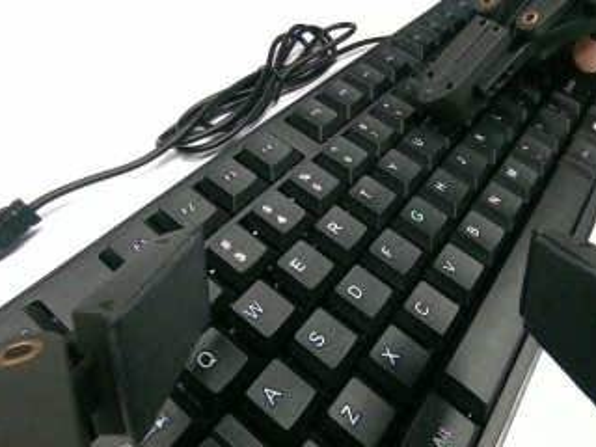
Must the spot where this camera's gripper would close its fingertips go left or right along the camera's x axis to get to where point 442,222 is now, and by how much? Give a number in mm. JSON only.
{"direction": "right", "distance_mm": 32}

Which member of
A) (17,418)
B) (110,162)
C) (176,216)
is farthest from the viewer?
(110,162)

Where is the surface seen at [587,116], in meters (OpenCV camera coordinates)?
(0.140, -0.052, 0.184)

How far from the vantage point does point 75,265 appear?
0.124 metres

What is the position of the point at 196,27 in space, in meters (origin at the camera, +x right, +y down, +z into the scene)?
(-0.059, -0.115, 0.240)

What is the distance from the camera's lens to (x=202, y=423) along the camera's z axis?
0.330 feet

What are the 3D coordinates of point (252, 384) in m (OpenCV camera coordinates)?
(-0.012, 0.042, 0.106)

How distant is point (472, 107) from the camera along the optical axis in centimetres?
16.2

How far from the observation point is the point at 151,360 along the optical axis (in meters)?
0.071

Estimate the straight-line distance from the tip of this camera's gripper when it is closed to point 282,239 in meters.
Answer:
0.031

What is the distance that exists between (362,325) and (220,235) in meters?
0.052

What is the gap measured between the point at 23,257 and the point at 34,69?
111mm

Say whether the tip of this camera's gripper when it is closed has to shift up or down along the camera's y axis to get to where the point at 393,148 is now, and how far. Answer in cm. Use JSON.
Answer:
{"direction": "up", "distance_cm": 3.9}

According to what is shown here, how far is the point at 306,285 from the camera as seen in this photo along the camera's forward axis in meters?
0.122

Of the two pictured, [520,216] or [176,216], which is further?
[520,216]

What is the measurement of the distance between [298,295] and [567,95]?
174 mm

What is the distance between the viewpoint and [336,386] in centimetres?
10.9

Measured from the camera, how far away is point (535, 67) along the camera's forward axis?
20.4cm

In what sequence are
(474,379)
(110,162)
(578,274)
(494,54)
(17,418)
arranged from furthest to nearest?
1. (110,162)
2. (494,54)
3. (474,379)
4. (578,274)
5. (17,418)

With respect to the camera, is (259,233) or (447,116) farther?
(447,116)

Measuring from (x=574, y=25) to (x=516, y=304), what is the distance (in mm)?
108

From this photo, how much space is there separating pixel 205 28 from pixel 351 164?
5.79 inches

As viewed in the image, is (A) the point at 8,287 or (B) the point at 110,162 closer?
(A) the point at 8,287

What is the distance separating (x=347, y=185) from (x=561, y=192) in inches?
3.43

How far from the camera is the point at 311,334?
0.114 metres

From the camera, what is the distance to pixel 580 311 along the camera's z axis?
7.2cm

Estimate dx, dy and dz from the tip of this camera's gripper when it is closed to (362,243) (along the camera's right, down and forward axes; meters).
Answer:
(0.003, -0.001, 0.022)
